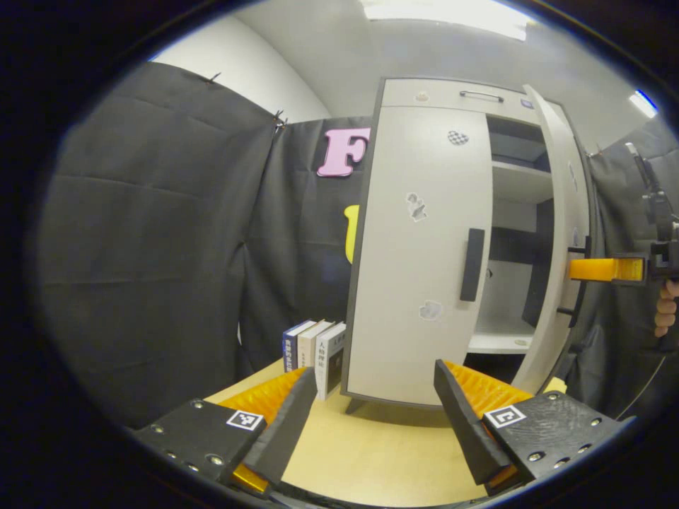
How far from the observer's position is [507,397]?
68 millimetres

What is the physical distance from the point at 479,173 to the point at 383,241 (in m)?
0.265

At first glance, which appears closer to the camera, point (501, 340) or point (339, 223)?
point (501, 340)

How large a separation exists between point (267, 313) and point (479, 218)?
106.5cm

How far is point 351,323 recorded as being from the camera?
1.594ft

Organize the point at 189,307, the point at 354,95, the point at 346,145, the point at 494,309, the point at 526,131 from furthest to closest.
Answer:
the point at 354,95 → the point at 346,145 → the point at 189,307 → the point at 494,309 → the point at 526,131

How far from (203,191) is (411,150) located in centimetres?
90.8

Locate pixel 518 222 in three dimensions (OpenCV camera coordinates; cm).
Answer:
(58.8, -12.8, 57.4)

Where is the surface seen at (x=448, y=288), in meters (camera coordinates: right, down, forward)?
(0.214, 0.078, 0.406)

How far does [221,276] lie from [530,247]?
1.278 meters

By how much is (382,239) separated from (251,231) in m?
0.885

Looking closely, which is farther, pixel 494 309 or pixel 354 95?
pixel 354 95

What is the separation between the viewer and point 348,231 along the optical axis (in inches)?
39.70

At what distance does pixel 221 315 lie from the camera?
959 millimetres

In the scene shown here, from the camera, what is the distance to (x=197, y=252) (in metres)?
0.872

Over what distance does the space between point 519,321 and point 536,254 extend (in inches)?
10.53

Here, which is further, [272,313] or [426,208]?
[272,313]

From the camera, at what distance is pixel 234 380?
37.11 inches

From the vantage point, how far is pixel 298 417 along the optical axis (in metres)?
0.096

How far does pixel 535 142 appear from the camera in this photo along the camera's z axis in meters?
0.377

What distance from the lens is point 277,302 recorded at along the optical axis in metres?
1.101

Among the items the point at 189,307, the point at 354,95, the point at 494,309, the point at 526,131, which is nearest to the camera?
the point at 526,131

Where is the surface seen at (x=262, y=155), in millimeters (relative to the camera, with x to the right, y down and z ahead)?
(-460, -630, 1127)
